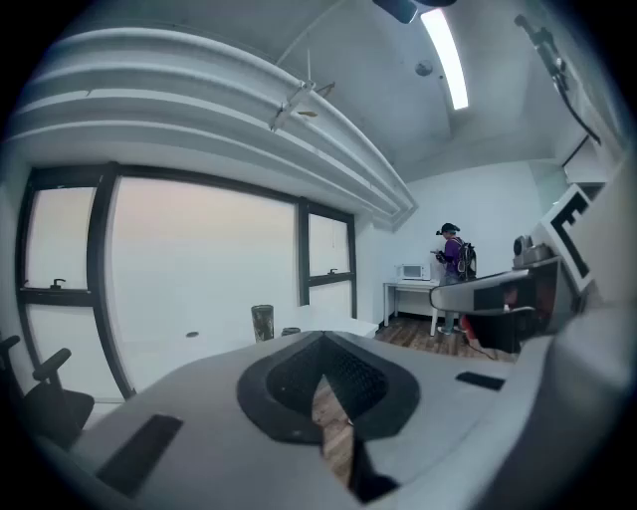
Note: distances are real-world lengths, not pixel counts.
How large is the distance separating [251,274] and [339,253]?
119.2 cm

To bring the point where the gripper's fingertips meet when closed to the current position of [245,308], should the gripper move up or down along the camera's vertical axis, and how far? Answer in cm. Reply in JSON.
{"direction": "down", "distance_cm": 38.3}

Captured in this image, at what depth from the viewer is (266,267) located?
131.9cm

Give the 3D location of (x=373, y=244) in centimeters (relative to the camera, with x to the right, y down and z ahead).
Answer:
(75.4, -17.5, 203.1)

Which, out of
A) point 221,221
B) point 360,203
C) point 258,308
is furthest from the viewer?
point 360,203

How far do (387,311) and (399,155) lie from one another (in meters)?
3.014

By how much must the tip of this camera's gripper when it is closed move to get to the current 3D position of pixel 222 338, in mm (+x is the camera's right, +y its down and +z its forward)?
(-465, 328, 471)

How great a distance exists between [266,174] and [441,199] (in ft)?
9.066

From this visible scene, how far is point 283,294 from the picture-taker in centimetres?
142.3

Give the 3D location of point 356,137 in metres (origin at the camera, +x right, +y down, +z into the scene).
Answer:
(0.279, -0.904, 0.945)

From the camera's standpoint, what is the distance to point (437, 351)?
136.9 centimetres

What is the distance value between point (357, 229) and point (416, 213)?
1291mm

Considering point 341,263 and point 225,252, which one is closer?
point 225,252

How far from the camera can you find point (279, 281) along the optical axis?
140.3cm

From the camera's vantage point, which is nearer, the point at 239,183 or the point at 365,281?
the point at 239,183

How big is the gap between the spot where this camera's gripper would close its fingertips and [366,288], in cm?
210.1

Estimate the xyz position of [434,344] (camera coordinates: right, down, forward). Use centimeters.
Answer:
(151.0, 115.1, 153.0)

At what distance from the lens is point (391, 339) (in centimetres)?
184.9

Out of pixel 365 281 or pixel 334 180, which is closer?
pixel 334 180

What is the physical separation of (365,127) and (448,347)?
3335 millimetres

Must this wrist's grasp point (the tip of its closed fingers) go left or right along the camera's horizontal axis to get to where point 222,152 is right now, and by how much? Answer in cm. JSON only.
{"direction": "left", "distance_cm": 64.3}

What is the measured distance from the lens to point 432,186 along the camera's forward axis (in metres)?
2.182

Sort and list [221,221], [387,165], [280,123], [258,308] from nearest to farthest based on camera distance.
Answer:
[258,308] → [280,123] → [221,221] → [387,165]

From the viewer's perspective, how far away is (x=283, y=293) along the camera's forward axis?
1.424 meters

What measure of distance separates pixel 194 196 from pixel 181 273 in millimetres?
587

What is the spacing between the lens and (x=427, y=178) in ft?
7.285

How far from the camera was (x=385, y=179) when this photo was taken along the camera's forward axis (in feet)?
5.415
